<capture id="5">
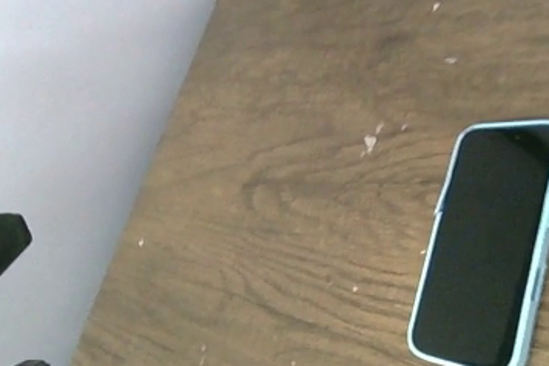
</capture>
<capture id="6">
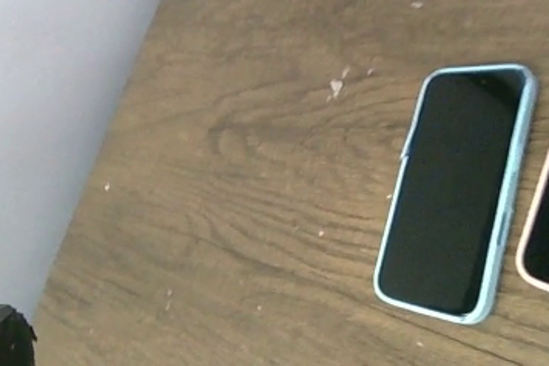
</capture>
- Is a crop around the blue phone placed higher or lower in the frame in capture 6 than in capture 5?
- higher
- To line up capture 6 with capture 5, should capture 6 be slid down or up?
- down
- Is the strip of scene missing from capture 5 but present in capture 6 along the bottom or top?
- bottom
